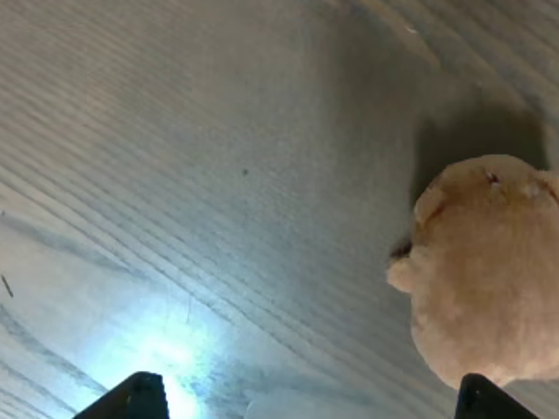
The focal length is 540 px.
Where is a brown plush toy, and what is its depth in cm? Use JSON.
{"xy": [489, 271], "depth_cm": 22.0}
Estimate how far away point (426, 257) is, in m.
0.239
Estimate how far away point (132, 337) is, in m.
0.297
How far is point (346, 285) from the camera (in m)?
0.300
